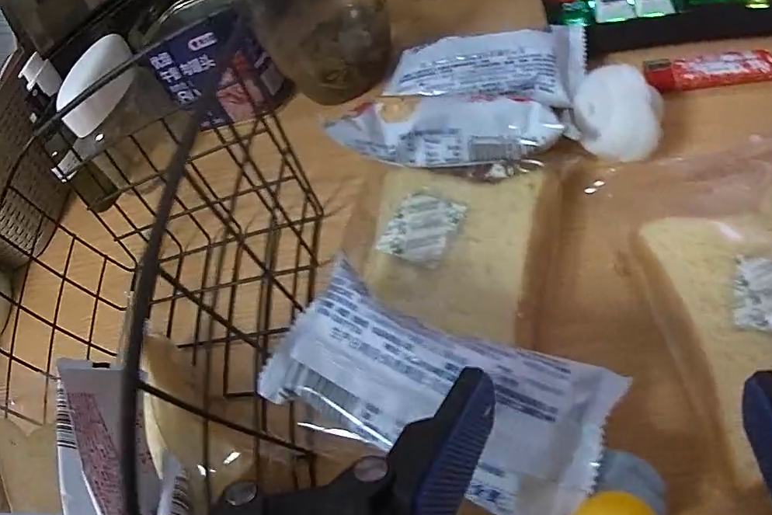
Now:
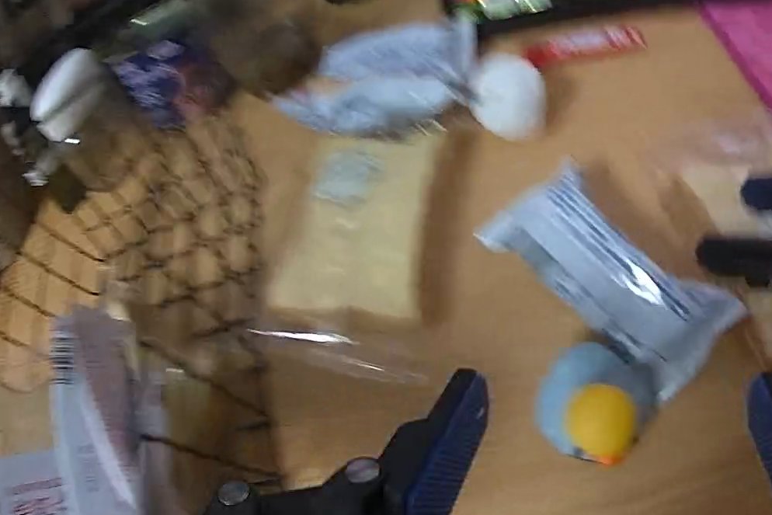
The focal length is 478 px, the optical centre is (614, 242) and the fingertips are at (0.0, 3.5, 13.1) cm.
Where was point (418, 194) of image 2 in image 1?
[515, 255]
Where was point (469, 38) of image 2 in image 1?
[578, 50]
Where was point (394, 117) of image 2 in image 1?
[483, 152]
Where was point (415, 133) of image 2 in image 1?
[512, 174]
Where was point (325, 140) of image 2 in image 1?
[393, 175]
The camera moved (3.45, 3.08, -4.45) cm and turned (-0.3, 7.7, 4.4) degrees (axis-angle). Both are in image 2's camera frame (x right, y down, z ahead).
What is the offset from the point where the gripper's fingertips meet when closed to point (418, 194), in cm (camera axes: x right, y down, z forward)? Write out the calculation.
Same point in image 1: (515, 255)
Lens distortion: small
Without the rotation = (515, 255) rotated by (0.3, -7.7, -4.4) degrees = (447, 263)
Parallax in y = 263 - 194 = 69 px
Pixels from centre = 263 - 242 = 21 px
Depth = (focal length · move down - pixels from centre · move ahead) / parallax = (478 · 3.08 - 21 · (-4.45)) / 69 = (1472.24 - (-93.45)) / 69 = 1565.69 / 69 = 22.7 cm
Right of the camera ≈ -9.9 cm
Down from the camera ≈ -2.4 cm
Offset = (right, down, depth) - fingertips = (-9.9, -2.4, 22.7) - (0.0, 3.5, 13.1) = (-9.9, -5.9, 9.6) cm
Would the fingertips close on that exact spot? no
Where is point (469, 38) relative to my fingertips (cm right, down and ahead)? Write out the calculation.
Same point in image 1: (578, 50)
Lens distortion: too large to triangulate
Depth by eye ≈ 27.6 cm
Right of the camera ≈ -9.3 cm
Down from the camera ≈ -13.0 cm
Offset = (right, down, depth) - fingertips = (-9.3, -13.0, 27.6) - (0.0, 3.5, 13.1) = (-9.3, -16.5, 14.5) cm
Would the fingertips close on that exact spot? no
